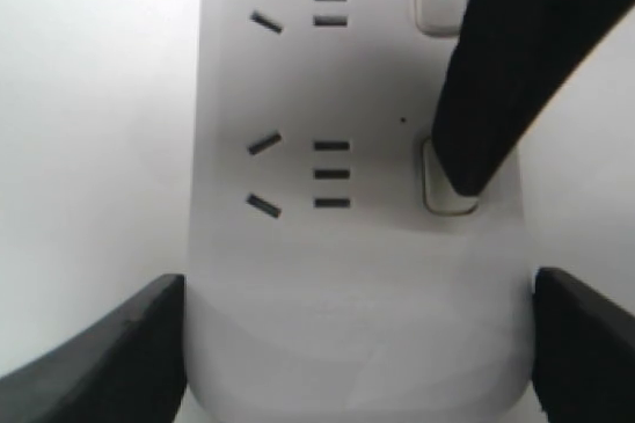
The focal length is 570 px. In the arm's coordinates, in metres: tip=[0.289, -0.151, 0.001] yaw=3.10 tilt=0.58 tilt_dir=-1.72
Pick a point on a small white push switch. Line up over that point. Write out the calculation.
Small white push switch: pixel (438, 206)
Spot straight below the gripper: (362, 336)
Error right in the picture ~ 0.013 m
Error up in the picture ~ 0.025 m
Picture right, in the arm's axes = (cos(yaw), sin(yaw)) = (cos(3.10), sin(3.10)) = (-0.999, 0.042)
Picture up, in the arm's axes = (-sin(yaw), cos(yaw)) = (-0.042, -0.999)
Move = error right * picture right + error up * picture up = 0.013 * (-0.999, 0.042) + 0.025 * (-0.042, -0.999) = (-0.014, -0.024) m
New position = tip + move = (0.289, -0.151) + (-0.014, -0.024) = (0.275, -0.175) m
Length of the move = sqrt((-0.014)**2 + (-0.024)**2) = 0.028 m
Already lined up (within 0.02 m)? 0.028 >= 0.02, so no
